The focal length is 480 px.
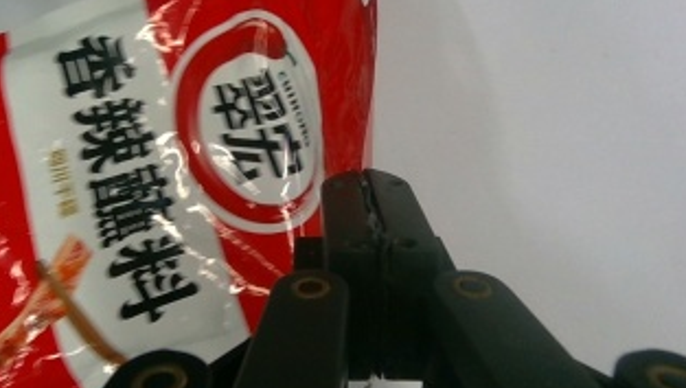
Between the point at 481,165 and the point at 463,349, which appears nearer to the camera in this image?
the point at 463,349

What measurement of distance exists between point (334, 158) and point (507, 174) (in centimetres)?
6.2

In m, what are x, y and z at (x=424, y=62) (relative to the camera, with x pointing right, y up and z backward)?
(0.031, 0.050, -0.181)

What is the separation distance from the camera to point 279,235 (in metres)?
0.164

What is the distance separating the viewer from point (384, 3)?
188 millimetres

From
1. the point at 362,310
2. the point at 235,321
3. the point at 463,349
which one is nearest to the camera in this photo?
the point at 463,349

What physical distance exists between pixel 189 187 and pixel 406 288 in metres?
0.110

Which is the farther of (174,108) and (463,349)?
(174,108)

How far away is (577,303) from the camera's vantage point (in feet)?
0.529

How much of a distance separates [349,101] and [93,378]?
12.6 centimetres

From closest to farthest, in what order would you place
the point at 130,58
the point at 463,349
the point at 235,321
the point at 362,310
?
the point at 463,349 < the point at 362,310 < the point at 235,321 < the point at 130,58

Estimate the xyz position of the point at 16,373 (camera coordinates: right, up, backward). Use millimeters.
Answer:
(-107, -59, -151)

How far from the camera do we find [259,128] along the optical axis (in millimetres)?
172

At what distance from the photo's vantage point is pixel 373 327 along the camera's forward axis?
0.084m

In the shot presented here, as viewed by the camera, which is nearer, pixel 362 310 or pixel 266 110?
pixel 362 310

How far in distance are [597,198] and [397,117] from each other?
74 millimetres

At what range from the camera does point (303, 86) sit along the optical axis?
0.569ft

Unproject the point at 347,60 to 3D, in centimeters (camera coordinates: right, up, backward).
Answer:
(0.1, 4.7, -16.8)

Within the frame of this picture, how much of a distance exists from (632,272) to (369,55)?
11.5 centimetres

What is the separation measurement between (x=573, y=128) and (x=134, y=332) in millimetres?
167

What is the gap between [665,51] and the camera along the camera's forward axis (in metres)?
0.178

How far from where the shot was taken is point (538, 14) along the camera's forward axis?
183mm

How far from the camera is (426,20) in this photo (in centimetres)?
18.5
